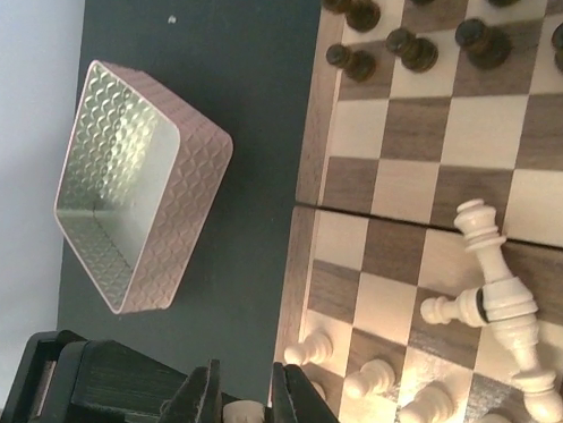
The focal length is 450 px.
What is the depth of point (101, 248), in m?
0.451
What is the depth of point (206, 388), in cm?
7.8
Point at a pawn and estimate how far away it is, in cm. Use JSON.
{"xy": [486, 44], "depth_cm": 17.1}
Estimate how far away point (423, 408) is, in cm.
18.8
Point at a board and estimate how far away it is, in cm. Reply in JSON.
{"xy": [401, 146], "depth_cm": 21.5}
